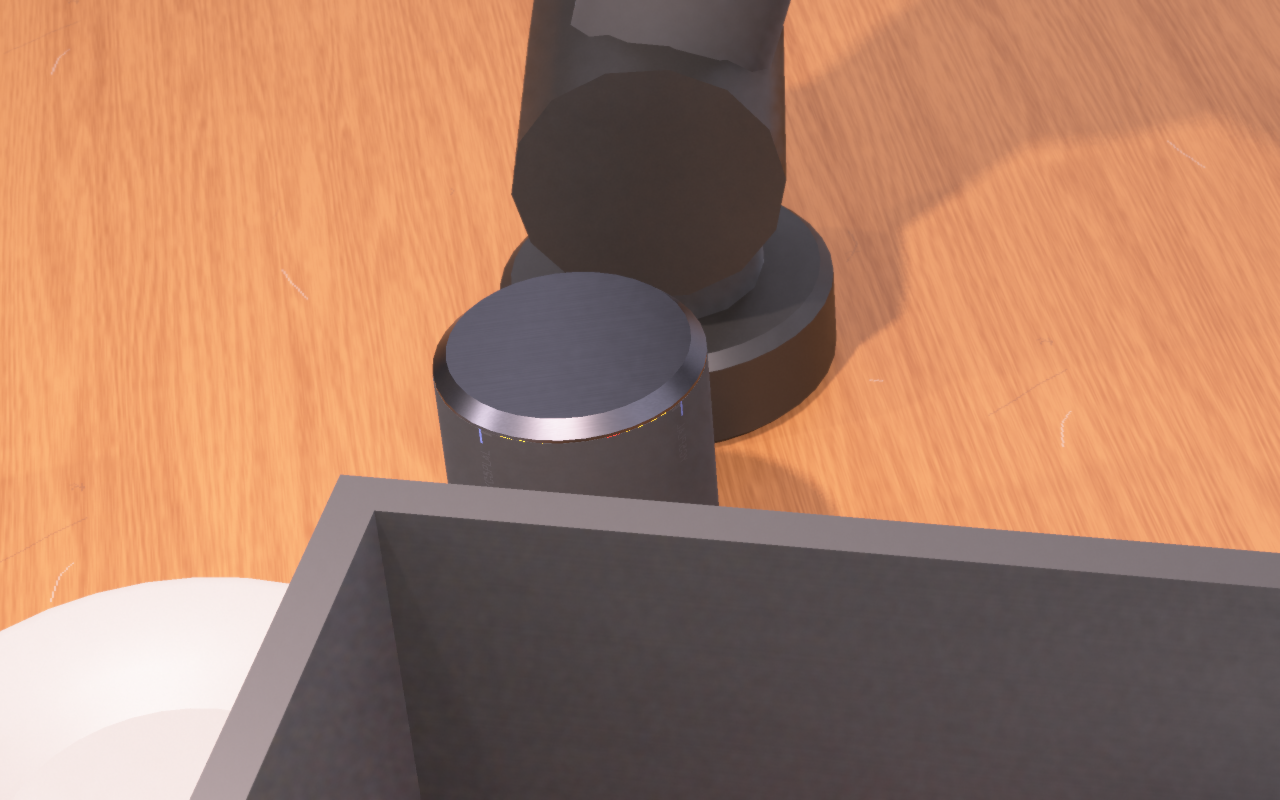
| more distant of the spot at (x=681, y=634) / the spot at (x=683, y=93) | the spot at (x=683, y=93) |
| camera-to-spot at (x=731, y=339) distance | 95.1 centimeters |
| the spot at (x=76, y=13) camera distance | 121.2 centimeters |
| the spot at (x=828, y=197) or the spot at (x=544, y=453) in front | the spot at (x=544, y=453) |
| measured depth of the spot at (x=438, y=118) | 113.1 centimeters |
